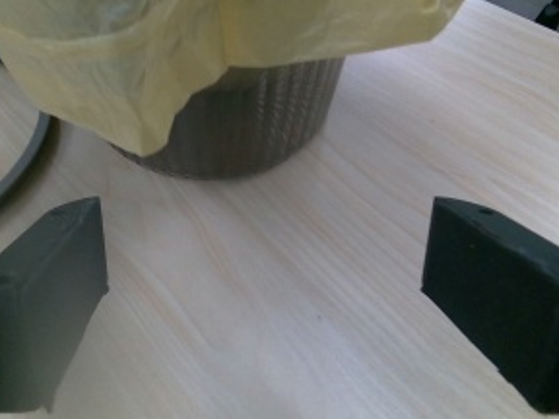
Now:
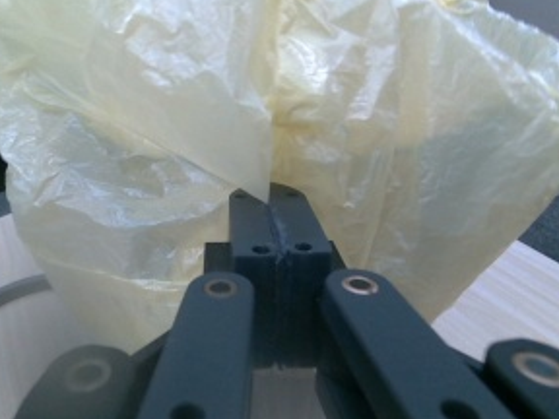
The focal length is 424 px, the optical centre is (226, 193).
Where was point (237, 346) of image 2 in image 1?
on the gripper
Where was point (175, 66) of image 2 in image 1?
out of view
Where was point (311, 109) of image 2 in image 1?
out of view
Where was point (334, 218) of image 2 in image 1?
out of view
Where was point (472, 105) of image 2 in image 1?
out of view
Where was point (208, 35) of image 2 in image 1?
out of view
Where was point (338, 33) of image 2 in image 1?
out of view
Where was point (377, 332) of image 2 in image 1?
on the gripper
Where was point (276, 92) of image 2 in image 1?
out of view
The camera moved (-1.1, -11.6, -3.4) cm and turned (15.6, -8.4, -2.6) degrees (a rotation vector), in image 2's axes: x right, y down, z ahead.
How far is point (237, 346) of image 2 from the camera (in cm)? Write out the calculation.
Same point in image 1: it moves with the camera, so can't triangulate
Depth by eye ≈ 5.6 cm
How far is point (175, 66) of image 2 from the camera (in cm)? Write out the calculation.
Same point in image 1: out of view, so can't triangulate
Depth by eye ≈ 11.1 cm
